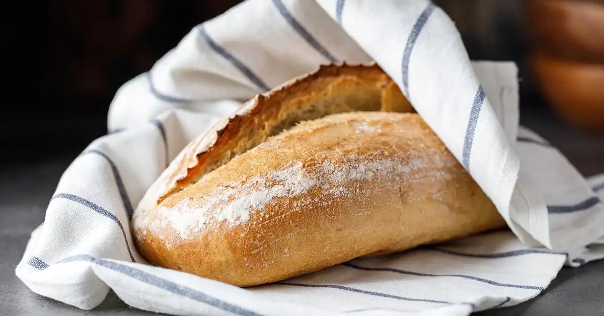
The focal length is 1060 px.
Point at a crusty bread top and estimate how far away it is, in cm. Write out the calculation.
Position in the image: (308, 172)
Edges: (136, 230), (436, 138)
Apparent size = √((436 - 136)² + (230 - 138)²) = 314 px
True size ≈ 18.5 cm
Depth = focal length × true size / apparent size = 1060 × 18.5 / 314 = 62.5 cm
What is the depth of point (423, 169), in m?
0.650
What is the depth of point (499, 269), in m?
0.638
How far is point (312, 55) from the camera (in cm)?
74.0
